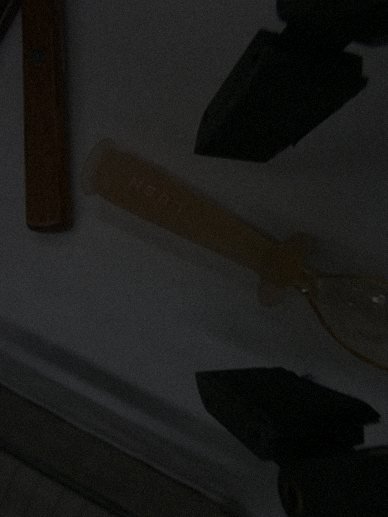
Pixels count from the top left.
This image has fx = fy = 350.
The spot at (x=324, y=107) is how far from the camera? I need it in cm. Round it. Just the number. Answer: 8
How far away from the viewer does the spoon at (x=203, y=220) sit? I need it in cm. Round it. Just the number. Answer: 13
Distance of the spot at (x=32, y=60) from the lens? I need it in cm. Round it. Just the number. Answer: 13
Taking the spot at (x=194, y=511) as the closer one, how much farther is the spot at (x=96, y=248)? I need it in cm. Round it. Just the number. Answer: 3
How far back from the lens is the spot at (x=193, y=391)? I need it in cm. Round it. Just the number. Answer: 13
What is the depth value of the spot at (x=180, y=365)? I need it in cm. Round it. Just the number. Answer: 13
